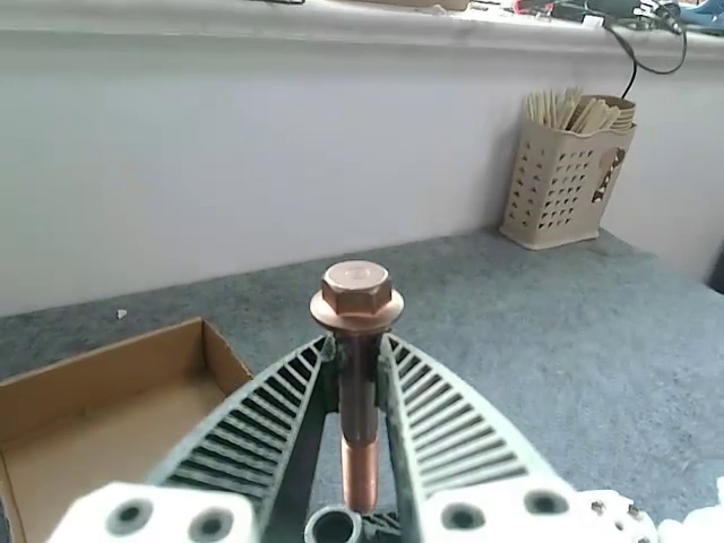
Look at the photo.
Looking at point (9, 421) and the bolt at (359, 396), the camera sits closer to the bolt at (359, 396).
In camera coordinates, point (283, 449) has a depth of 9.3 centimeters.
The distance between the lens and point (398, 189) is 60.0 centimeters.
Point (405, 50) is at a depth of 51.2 centimeters.
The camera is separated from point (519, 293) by 58.6 centimeters.
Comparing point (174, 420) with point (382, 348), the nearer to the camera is point (382, 348).
